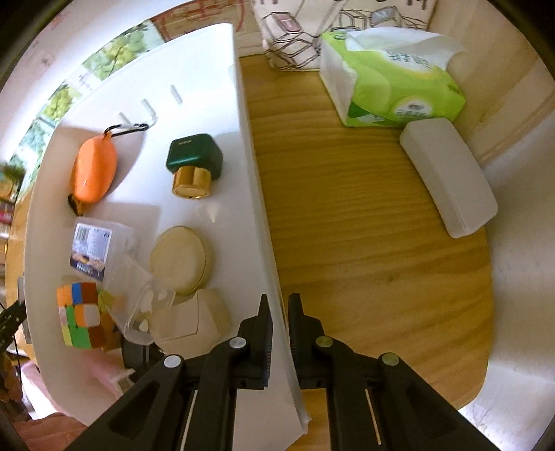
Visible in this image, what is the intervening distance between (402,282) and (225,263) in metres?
0.148

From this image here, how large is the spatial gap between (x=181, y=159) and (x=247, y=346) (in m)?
0.121

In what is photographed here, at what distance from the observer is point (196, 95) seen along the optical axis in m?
0.160

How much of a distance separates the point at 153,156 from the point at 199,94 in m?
0.076

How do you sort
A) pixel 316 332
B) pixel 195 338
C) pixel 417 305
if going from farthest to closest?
pixel 417 305 > pixel 195 338 > pixel 316 332

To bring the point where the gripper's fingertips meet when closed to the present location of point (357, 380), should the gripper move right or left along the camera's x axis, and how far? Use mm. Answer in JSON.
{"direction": "right", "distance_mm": 23}

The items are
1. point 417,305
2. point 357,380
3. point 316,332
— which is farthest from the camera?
point 417,305

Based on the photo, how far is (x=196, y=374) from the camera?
0.061 m

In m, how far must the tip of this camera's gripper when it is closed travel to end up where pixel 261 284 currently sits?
0.018

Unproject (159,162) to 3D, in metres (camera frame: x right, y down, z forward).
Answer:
(-0.104, -0.071, 0.154)

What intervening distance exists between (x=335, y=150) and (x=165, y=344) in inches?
8.62

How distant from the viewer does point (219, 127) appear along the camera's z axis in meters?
0.155

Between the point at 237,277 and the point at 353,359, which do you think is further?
the point at 237,277

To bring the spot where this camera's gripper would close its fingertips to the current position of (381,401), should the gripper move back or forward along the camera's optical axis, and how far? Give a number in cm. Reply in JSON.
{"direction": "back", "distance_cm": 7.8}

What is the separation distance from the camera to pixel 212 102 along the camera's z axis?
0.158 metres

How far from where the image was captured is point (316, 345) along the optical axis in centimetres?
7.3

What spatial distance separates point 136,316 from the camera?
117 millimetres

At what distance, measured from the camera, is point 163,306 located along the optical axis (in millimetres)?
122

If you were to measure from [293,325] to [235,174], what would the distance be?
0.367 feet

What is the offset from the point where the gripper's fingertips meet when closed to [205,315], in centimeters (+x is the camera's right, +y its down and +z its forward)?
(-4.6, 0.6, -1.0)

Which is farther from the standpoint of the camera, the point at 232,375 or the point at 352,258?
the point at 352,258

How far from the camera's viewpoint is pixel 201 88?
0.515 feet

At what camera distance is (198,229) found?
0.141 m

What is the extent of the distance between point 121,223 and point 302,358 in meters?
0.172

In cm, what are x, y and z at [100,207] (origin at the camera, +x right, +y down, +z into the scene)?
(-17.2, -3.5, 15.0)

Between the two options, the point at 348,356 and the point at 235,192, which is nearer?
the point at 348,356

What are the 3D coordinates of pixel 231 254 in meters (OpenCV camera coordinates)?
(-0.032, 0.007, 0.139)
